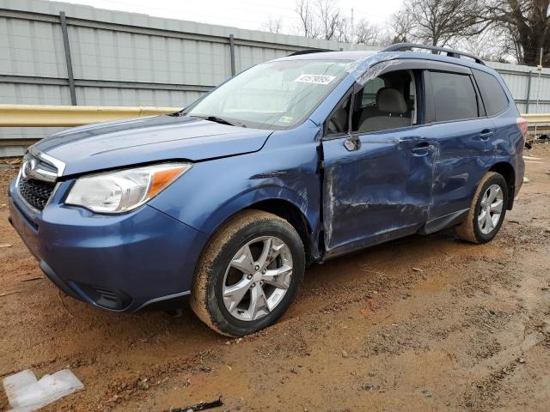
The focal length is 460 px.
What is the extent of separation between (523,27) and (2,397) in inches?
1458

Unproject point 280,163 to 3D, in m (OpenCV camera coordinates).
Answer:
(0.03, -0.26, 2.77)

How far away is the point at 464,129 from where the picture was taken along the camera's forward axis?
413cm

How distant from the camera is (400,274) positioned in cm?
393

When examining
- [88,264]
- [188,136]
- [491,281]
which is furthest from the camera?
[491,281]

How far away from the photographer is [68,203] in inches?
92.0

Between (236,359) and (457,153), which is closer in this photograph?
(236,359)

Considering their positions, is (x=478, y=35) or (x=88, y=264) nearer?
(x=88, y=264)

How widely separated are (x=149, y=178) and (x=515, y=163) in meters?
4.03

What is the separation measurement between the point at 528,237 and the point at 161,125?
13.8 feet

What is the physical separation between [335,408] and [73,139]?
216 cm

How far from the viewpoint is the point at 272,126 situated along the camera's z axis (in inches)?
119

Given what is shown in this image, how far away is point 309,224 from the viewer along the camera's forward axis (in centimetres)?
299

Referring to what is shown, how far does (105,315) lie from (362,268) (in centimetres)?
216

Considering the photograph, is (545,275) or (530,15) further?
(530,15)

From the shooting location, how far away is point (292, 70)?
3668mm

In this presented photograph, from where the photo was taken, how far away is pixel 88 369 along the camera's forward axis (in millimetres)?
2480

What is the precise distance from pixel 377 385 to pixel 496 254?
2701 millimetres

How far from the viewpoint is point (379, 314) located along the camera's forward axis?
3.18 m

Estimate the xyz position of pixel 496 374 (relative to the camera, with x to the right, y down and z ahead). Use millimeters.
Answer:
(1226, 936, 2523)

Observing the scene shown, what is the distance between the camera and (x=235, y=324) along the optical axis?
2729mm

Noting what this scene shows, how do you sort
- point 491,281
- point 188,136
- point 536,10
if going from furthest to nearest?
point 536,10, point 491,281, point 188,136

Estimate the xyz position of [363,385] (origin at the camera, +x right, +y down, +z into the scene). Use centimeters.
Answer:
(47, 95, 240)
